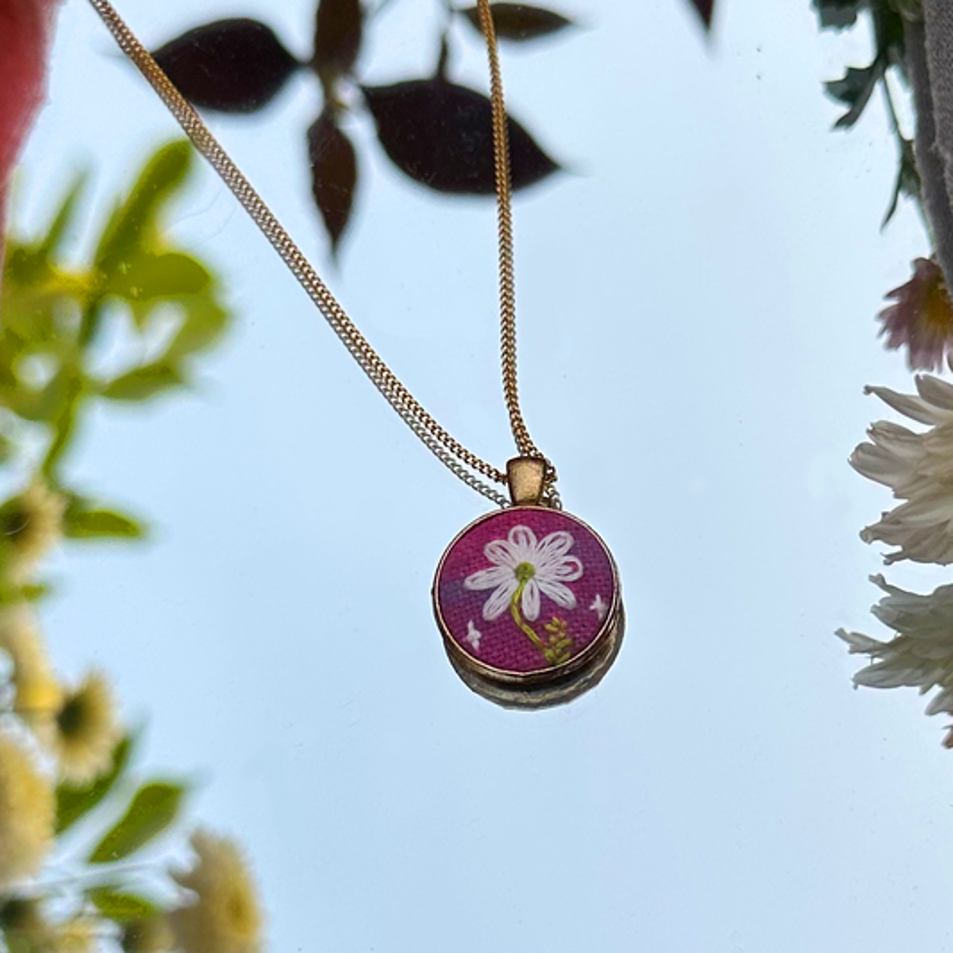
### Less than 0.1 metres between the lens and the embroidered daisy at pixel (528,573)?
no

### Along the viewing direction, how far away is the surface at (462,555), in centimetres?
The camera sees the surface at (462,555) at a depth of 29.1 centimetres.

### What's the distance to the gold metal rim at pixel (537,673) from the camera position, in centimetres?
Seen from the camera, the gold metal rim at pixel (537,673) lies at a depth of 28.0 centimetres.

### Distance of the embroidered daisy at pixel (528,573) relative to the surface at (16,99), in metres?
The distance from the surface at (16,99) to the embroidered daisy at pixel (528,573) is 0.100 metres.

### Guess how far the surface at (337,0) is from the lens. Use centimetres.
From the lens, the surface at (337,0) is about 33.2 centimetres away.

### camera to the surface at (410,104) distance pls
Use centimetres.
The surface at (410,104) is at a depth of 32.7 centimetres.

